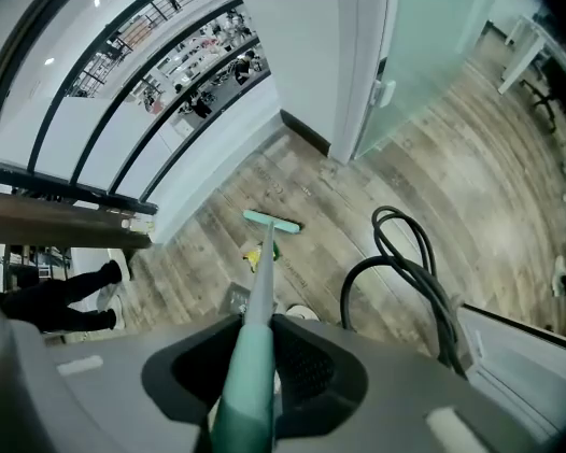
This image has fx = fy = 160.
Of the pair pixel (338, 125) and pixel (365, 248), the one farther out is pixel (365, 248).
In camera coordinates, pixel (173, 175) has a depth of 81.6 centimeters.
Pixel (251, 107) sits 78.5 centimeters from the camera.
Looking through the camera, pixel (119, 231) is about 63.0 centimeters away.
The image puts pixel (279, 202) at a depth of 78.2 centimeters.
A string stretched from pixel (119, 231) to pixel (338, 125) would measure 115.6 centimeters.
